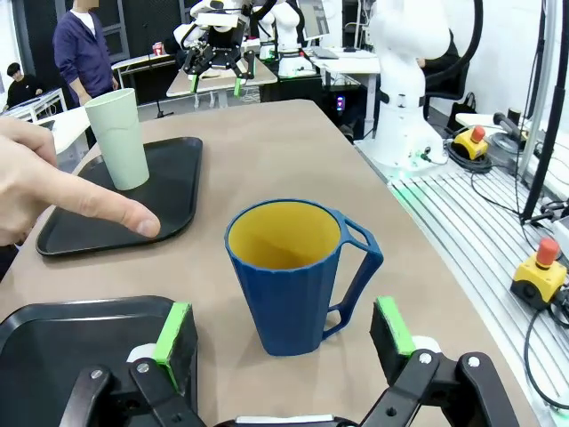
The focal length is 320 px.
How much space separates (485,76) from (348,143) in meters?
2.929

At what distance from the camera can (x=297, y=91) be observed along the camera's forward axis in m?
1.724

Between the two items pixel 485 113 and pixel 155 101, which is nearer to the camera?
pixel 485 113

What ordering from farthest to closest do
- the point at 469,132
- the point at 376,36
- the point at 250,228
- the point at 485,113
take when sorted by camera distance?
the point at 485,113
the point at 469,132
the point at 376,36
the point at 250,228

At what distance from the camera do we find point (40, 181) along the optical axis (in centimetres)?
15.0

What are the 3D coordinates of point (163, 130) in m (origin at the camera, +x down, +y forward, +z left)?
(-0.217, 0.733, 0.296)

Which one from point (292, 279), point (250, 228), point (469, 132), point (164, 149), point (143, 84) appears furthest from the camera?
point (143, 84)

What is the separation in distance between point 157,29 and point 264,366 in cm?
487.1

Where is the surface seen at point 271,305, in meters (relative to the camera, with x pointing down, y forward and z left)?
(0.056, 0.203, 0.008)

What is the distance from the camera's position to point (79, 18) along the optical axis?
1.472 meters

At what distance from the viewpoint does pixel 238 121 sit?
736mm

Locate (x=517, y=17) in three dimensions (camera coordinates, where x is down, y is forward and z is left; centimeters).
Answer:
(-172.1, 180.4, -200.1)

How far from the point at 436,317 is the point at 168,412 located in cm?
27.5

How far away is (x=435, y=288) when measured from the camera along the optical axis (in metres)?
0.306

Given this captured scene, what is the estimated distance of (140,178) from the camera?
507 millimetres

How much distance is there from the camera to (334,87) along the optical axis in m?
2.518

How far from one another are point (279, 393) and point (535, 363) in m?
0.393

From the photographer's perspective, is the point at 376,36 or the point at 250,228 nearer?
the point at 250,228

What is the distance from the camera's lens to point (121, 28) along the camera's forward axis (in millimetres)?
3610

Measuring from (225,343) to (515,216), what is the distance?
0.699 meters

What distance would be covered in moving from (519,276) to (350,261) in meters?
0.333

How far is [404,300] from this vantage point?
29.7 centimetres

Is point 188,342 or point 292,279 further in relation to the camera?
point 292,279
